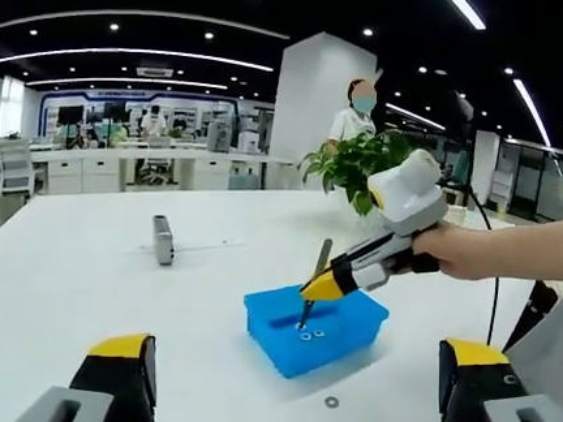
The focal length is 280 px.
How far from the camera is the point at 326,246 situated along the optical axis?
0.297 metres

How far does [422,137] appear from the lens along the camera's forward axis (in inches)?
177.18

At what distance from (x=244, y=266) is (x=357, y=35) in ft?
11.333

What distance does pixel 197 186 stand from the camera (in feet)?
8.634

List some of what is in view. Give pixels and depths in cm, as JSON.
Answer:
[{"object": "loose washer", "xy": [331, 401], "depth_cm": 24.2}, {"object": "container", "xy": [299, 352], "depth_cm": 26.0}]

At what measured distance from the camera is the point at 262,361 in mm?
298

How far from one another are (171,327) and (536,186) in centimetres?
625.4

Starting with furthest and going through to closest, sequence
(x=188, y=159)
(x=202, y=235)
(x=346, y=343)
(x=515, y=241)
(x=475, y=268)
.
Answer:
(x=188, y=159)
(x=202, y=235)
(x=346, y=343)
(x=475, y=268)
(x=515, y=241)

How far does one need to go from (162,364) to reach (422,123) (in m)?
5.501

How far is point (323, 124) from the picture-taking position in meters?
2.952

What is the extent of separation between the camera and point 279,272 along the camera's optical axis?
0.530m

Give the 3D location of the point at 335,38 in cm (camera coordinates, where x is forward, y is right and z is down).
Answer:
(273.0, 60.5, -203.7)

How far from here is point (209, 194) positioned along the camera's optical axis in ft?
3.579

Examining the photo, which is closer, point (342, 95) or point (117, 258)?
point (117, 258)

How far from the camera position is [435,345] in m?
0.328

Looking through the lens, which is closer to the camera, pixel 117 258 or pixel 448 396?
pixel 448 396

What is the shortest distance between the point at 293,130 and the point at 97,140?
408.9cm

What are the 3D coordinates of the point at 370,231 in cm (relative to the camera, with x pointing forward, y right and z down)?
(85.5, 28.8, 6.6)
